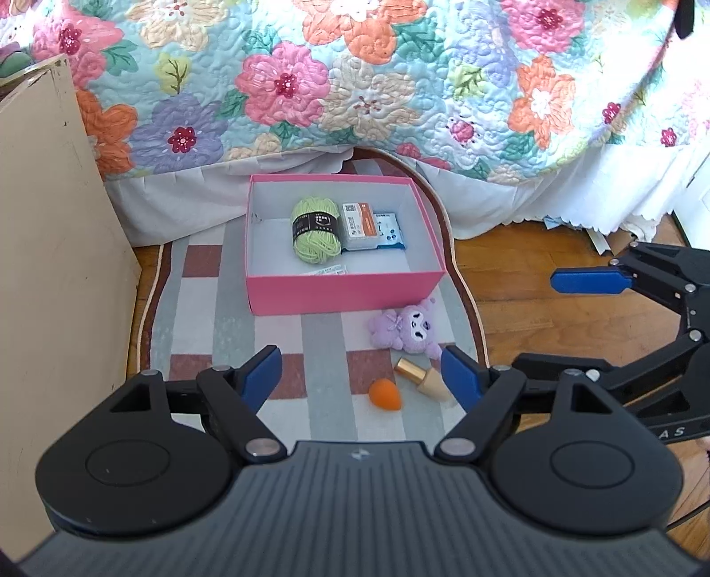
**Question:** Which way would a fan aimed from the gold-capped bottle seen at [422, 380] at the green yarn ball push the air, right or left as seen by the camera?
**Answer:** left

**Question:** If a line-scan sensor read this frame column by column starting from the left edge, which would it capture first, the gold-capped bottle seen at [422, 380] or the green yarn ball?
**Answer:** the green yarn ball

